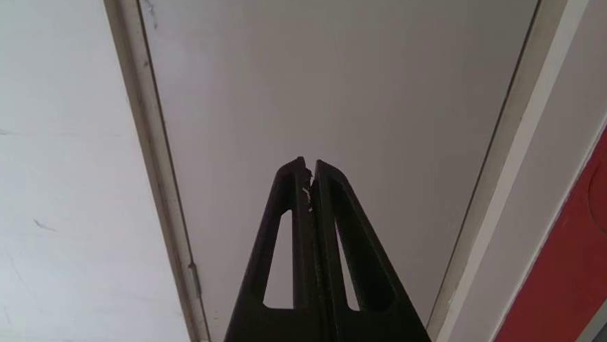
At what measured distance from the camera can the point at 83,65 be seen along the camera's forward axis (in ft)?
1.960

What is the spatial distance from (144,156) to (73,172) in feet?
0.423

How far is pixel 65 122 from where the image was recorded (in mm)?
649

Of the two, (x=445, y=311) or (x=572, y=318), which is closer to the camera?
(x=572, y=318)

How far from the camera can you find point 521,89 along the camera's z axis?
0.654 meters

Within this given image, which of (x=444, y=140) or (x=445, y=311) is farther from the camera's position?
(x=445, y=311)

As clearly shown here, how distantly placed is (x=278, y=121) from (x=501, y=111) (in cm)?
32.8

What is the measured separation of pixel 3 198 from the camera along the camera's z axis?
742 millimetres

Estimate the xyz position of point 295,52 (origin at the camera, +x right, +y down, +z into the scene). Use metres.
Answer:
(-0.013, -0.163, 0.621)

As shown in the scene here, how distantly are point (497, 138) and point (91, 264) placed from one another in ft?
2.499

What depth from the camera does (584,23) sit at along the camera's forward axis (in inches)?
22.16

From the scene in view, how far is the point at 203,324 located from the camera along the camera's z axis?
1.024m

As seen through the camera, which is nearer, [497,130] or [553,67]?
[553,67]

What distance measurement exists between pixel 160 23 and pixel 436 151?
1.475ft

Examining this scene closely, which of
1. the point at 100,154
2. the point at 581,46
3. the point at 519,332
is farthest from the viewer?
the point at 519,332

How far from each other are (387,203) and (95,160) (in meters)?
0.491

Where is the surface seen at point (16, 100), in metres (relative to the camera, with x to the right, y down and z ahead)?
(-0.421, -0.105, 0.626)

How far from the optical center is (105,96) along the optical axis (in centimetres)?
62.5

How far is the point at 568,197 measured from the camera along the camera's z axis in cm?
71.2

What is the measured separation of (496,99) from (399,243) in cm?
31.1

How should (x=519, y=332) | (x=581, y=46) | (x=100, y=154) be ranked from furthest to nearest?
(x=519, y=332), (x=100, y=154), (x=581, y=46)

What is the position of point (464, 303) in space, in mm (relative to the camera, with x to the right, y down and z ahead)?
(313, 259, 889)

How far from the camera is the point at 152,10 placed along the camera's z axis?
1.922 feet
